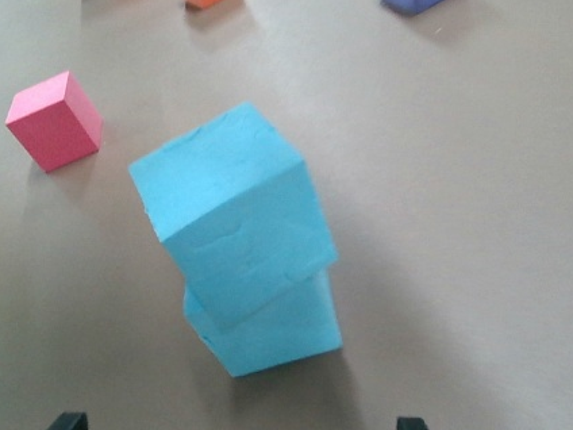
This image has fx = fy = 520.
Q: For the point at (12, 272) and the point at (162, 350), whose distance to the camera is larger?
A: point at (12, 272)
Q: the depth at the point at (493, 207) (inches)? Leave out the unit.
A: 12.2
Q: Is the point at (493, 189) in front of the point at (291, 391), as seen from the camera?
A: No
